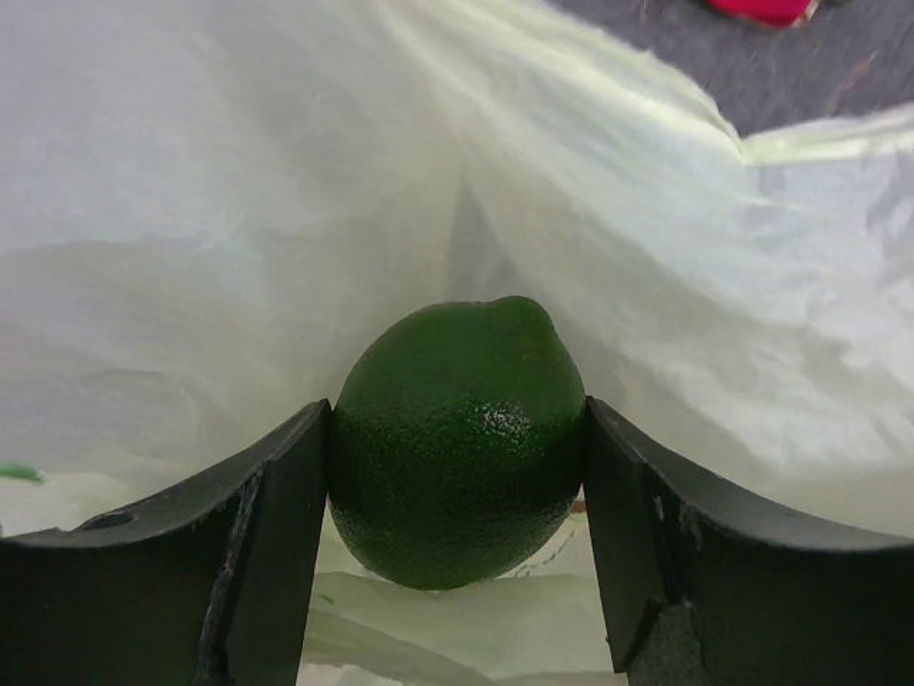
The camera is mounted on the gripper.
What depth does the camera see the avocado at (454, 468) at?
4.7 inches
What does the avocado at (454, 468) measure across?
2.4 inches
